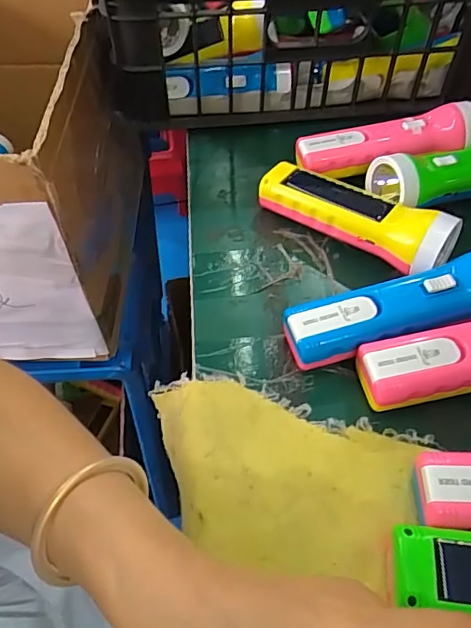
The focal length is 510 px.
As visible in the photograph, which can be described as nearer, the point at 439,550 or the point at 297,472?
the point at 439,550

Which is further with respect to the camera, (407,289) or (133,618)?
(407,289)

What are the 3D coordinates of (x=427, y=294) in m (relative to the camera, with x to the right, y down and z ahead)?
(0.130, -0.013, 0.346)

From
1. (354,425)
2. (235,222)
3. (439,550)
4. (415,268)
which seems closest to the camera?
(439,550)

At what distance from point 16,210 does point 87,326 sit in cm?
14.9

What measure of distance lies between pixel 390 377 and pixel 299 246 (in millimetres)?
152

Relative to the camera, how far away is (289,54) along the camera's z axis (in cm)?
47.5

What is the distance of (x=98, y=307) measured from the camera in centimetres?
50.6

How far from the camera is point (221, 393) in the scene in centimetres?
34.1

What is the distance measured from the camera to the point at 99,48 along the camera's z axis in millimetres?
528

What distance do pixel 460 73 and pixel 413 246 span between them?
0.855ft

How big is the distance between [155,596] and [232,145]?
42.7 cm

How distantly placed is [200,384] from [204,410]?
0.067 ft

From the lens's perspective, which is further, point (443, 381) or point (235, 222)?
point (235, 222)

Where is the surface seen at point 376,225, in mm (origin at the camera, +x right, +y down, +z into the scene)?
(107, -67, 387)

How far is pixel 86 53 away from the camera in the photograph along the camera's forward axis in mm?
496

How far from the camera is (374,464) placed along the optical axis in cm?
31.4

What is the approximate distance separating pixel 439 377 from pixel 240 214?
226 millimetres

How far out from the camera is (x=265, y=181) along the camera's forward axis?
434 mm

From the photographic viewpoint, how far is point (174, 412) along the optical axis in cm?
35.7

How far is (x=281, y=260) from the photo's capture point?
418mm

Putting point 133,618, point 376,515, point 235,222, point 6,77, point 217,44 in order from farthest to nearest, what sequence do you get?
1. point 6,77
2. point 217,44
3. point 235,222
4. point 376,515
5. point 133,618

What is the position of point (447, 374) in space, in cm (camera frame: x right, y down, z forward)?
(13.1, 3.8, 31.6)
